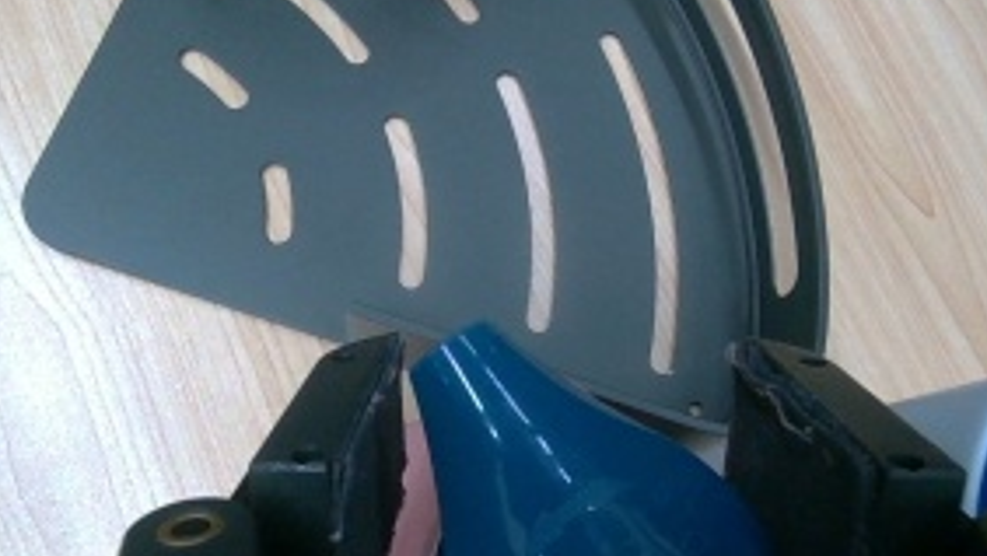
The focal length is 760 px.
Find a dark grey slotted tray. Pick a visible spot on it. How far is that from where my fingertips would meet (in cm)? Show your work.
Where the fingertips would meet: pixel (552, 407), depth ≈ 11.2 cm
Dark grey slotted tray: pixel (145, 197), depth ≈ 22.3 cm
Ahead = object depth − fingertip depth = 22.3 − 11.2 = 11.1 cm
Right of the fingertips ≈ -11.1 cm
Down from the fingertips ≈ -5.5 cm
Distance = √(ahead² + right² + down²) = √(11.1² + (-11.1)² + (-5.5)²) = 16.6 cm
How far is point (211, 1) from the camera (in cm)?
23.9
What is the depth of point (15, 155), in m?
0.220
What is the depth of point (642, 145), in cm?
25.3
